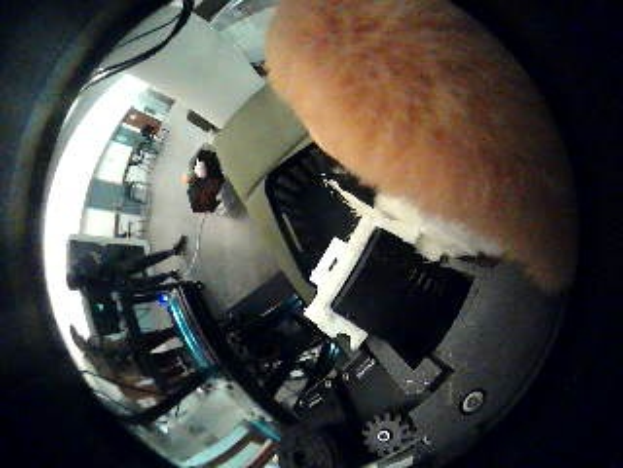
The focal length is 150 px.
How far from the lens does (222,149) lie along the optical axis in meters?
0.670

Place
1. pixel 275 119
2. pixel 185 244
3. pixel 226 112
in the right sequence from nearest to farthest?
pixel 275 119 → pixel 226 112 → pixel 185 244

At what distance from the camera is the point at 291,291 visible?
0.589m

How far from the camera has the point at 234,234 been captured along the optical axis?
3.960 feet

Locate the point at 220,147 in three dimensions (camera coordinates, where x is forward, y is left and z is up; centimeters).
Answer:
(68.1, 50.0, 47.1)

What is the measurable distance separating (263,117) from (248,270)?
1.069m

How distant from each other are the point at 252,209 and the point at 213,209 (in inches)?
32.09

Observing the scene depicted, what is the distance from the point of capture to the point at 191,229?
58.26 inches

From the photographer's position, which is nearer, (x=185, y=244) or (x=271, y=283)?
(x=271, y=283)

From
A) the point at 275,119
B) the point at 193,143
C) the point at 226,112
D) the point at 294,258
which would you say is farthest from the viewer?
the point at 193,143

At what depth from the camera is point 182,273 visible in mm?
1524

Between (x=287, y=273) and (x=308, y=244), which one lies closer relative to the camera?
(x=308, y=244)

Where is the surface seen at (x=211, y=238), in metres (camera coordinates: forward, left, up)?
(1.322, 0.998, -0.085)

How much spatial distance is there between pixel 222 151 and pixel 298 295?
0.822m

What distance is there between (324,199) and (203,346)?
0.504 metres

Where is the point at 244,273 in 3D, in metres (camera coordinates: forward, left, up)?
(1.148, 0.547, -0.366)

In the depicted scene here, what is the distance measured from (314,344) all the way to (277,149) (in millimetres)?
830

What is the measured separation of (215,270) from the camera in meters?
1.276

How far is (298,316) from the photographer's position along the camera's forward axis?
566mm

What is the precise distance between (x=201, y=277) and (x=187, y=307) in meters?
1.480

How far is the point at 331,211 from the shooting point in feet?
1.397

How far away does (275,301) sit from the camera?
0.609 m

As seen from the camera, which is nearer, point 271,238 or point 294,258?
point 294,258
